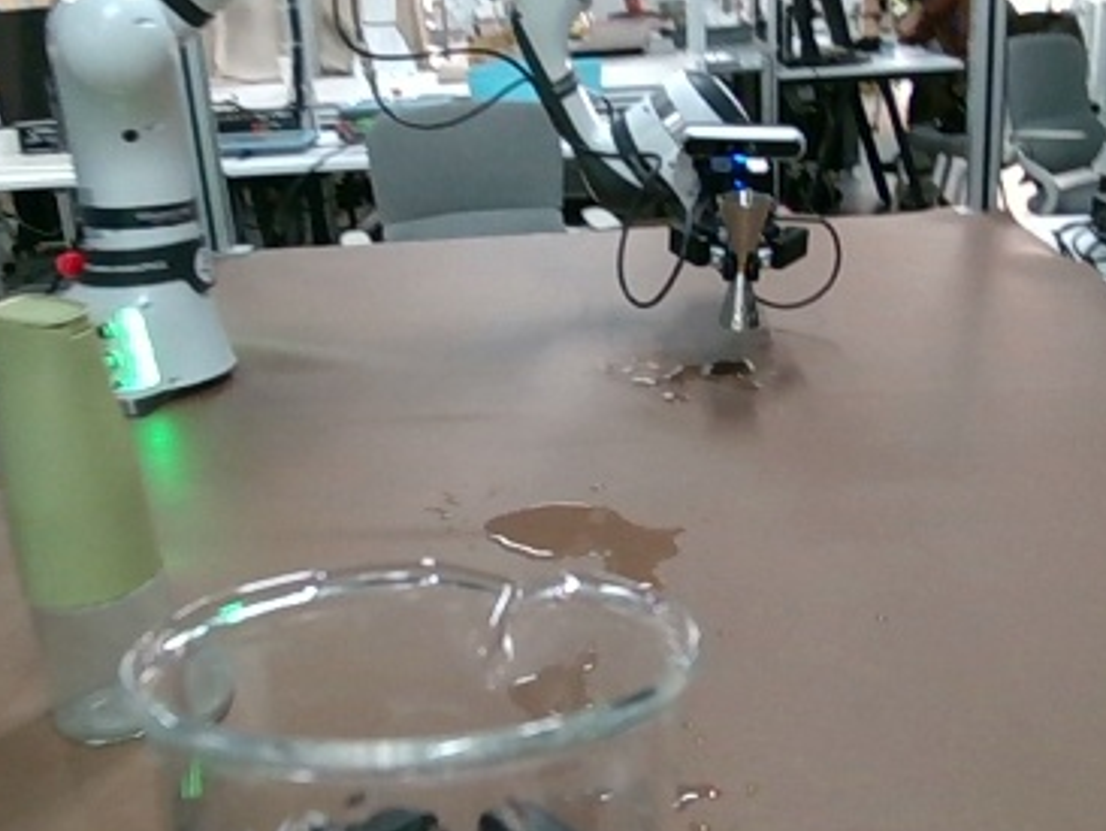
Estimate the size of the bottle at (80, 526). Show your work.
Actual size: about 24.1 cm
Edge pixels: (29, 293), (128, 738)
Apparent size = sqrt((128 - 29)^2 + (738 - 293)^2) = 456 px
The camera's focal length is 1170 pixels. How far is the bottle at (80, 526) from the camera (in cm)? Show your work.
Depth = focal length * actual size / apparent size = 1170 * 24.1 / 456 = 61.8 cm
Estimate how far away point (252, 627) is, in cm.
13.5
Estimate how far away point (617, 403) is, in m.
1.07
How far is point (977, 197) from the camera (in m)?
1.71
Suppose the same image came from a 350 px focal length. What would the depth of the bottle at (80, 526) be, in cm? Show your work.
Depth = focal length * actual size / apparent size = 350 * 24.1 / 456 = 18.5 cm
